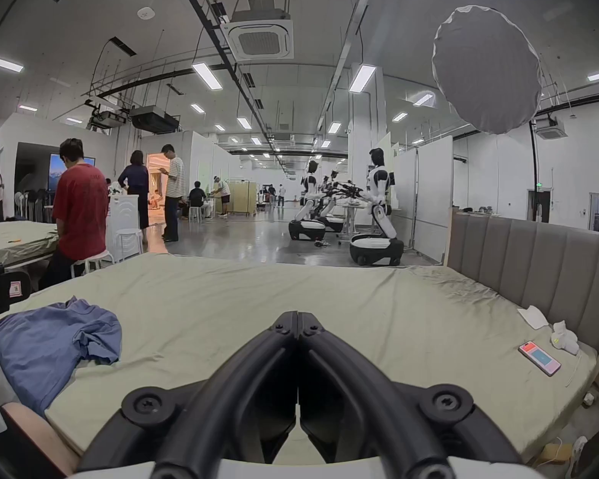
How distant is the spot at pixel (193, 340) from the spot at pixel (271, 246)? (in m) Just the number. 3.28
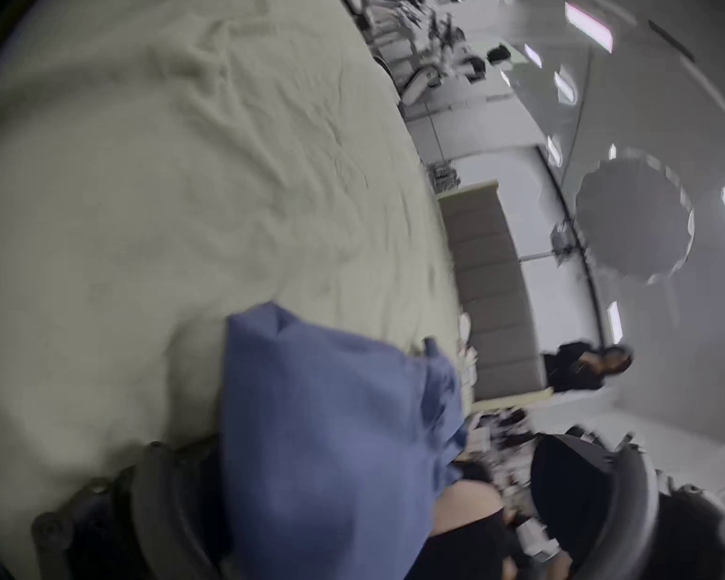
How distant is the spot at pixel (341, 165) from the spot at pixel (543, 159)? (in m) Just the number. 10.06
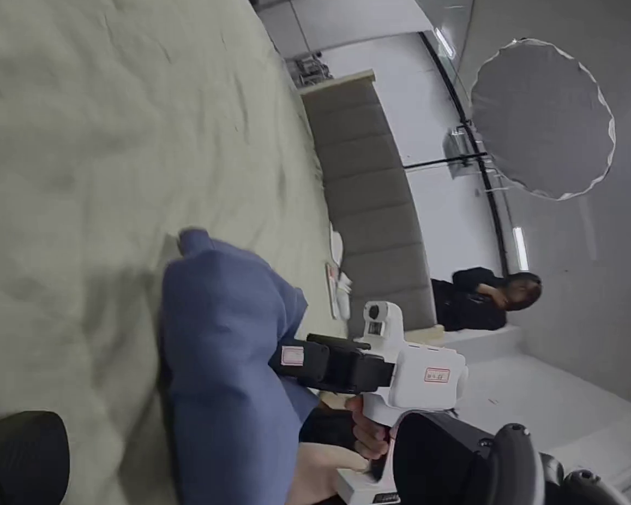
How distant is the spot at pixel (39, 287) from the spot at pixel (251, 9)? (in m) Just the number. 1.02
